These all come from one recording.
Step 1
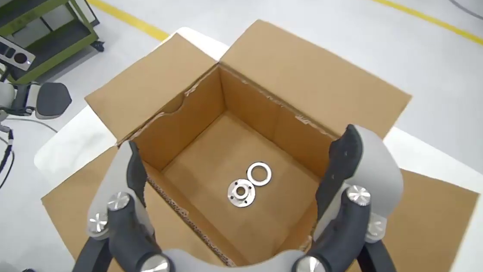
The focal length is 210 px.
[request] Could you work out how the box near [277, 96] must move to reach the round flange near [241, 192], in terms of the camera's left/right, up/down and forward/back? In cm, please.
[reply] 6.1 to the left, 18.8 down, 7.5 forward
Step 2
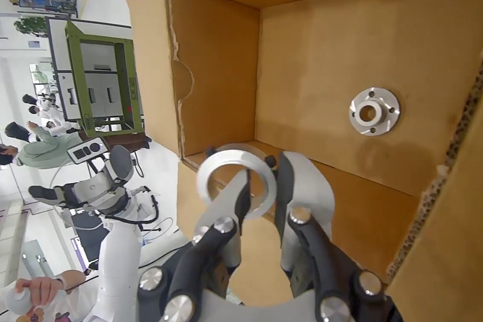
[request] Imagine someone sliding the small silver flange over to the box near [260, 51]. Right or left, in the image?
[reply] left
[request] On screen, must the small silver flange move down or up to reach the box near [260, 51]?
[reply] up
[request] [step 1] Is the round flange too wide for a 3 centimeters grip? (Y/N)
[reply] Y
